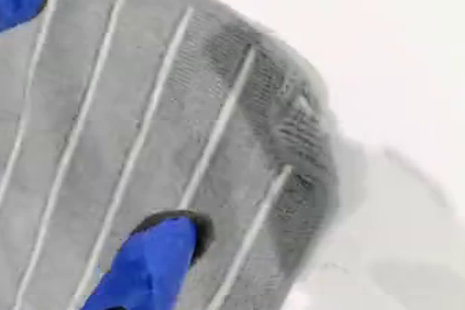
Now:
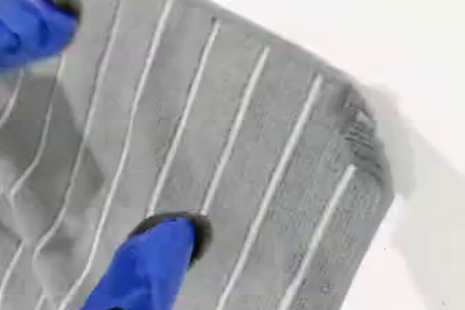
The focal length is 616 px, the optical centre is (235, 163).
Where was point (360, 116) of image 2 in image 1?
[300, 103]
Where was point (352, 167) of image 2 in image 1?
[288, 166]
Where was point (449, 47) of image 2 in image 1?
[413, 20]
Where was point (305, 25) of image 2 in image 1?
out of view
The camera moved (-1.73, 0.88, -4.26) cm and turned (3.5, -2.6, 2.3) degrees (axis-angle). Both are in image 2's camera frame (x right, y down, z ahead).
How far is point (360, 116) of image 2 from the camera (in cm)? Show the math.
In image 1: (300, 103)
Lens distortion: small
Corrected for the turn = (300, 103) rotated by (-3.5, 2.6, -2.3) degrees = (326, 137)
Parallax in x = 326 − 360 = -34 px
Pixels from centre = 326 − 235 = 91 px
Depth = (focal length × move right − pixels from centre × move ahead) ÷ parallax = (616 × (-1.73) − 91 × (-4.26)) ÷ (-34) = (-1065.68 − (-387.66)) ÷ (-34) = -678.02 ÷ (-34) = 19.9 cm
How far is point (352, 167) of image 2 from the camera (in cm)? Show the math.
In image 1: (288, 166)
Lens distortion: small
Corrected for the turn = (288, 166) rotated by (-3.5, 2.6, -2.3) degrees = (317, 201)
Parallax in x = 317 − 352 = -35 px
Pixels from centre = 317 − 235 = 82 px
Depth = (focal length × move right − pixels from centre × move ahead) ÷ parallax = (616 × (-1.73) − 82 × (-4.26)) ÷ (-35) = (-1065.68 − (-349.32)) ÷ (-35) = -716.36 ÷ (-35) = 20.5 cm
